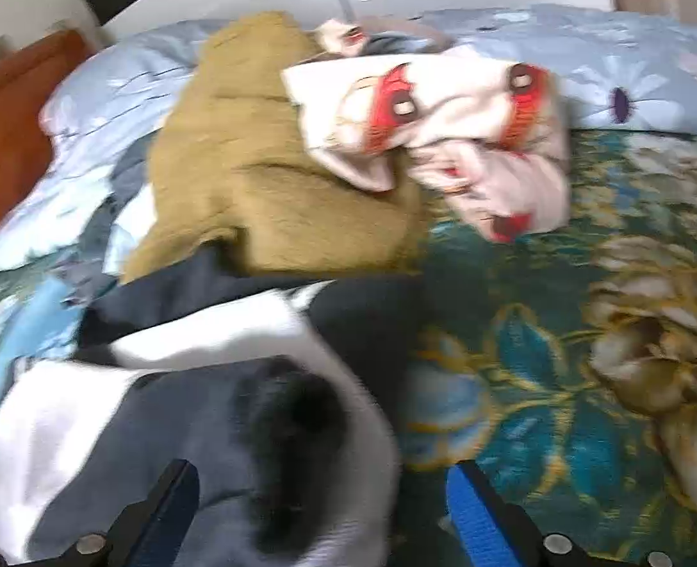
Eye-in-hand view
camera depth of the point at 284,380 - 14.7 cm
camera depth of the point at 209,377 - 16.1 cm
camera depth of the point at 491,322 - 20.9 cm
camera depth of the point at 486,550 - 7.2 cm
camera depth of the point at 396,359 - 20.3 cm
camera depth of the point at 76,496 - 15.6 cm
